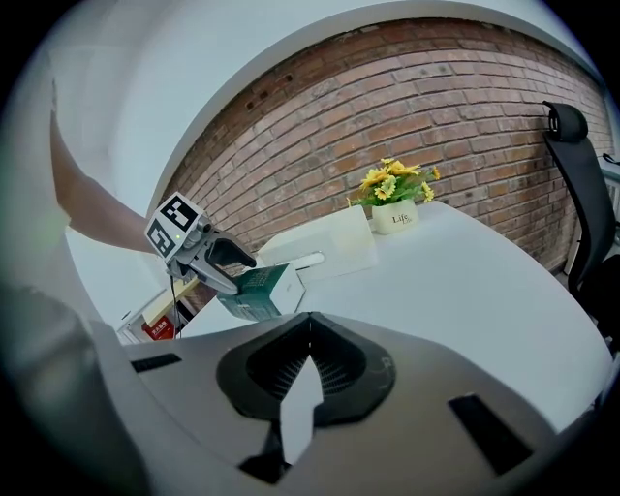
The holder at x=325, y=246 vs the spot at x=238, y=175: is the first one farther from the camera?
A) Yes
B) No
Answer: B) No
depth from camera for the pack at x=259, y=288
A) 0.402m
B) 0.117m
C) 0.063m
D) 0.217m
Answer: D) 0.217m
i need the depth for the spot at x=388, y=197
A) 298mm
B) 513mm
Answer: A) 298mm
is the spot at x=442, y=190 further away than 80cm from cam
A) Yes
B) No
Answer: B) No
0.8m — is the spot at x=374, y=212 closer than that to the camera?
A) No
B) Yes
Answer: B) Yes
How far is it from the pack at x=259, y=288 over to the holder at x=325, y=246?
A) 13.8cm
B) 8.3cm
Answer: A) 13.8cm
